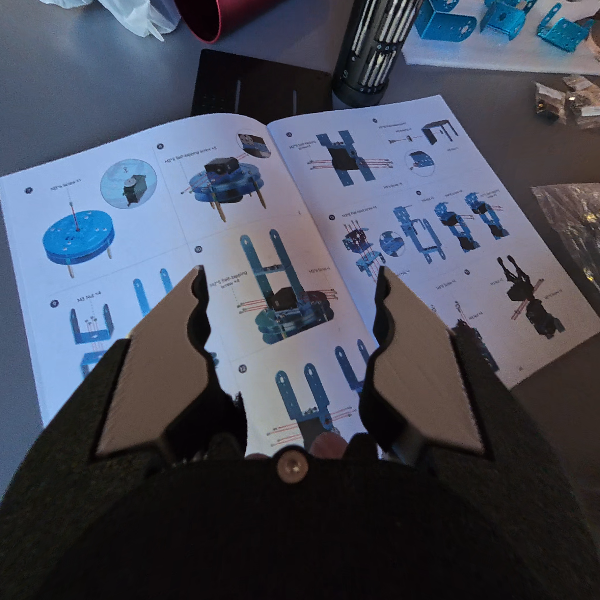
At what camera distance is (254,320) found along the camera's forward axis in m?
0.18

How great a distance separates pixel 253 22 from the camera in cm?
27.9

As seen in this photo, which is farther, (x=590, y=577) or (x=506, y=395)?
(x=506, y=395)

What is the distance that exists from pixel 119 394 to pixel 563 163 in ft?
1.48

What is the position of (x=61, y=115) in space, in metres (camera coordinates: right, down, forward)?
(-0.191, -0.148, 0.210)

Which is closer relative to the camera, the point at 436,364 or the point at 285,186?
the point at 436,364

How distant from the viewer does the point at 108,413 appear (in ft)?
0.21

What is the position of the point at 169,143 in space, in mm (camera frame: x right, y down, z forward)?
(-98, -118, 199)

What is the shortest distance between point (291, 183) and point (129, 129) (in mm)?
141

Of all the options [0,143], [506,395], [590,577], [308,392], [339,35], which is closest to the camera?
[590,577]

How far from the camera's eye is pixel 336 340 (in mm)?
184

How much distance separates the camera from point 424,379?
7.5 centimetres

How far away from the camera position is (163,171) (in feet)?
0.64

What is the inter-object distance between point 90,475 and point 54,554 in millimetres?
12

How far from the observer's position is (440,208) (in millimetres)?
254

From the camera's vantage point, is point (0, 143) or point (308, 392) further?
point (0, 143)

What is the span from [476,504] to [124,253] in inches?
8.34

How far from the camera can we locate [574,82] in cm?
35.4

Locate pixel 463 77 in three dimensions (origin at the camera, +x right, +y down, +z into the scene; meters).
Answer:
(0.195, -0.266, 0.318)

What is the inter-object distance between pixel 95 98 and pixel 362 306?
27.9 cm

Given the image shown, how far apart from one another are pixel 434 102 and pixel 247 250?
0.28 m

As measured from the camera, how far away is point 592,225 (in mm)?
283

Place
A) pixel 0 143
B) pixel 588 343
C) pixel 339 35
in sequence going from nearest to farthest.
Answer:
pixel 0 143
pixel 588 343
pixel 339 35
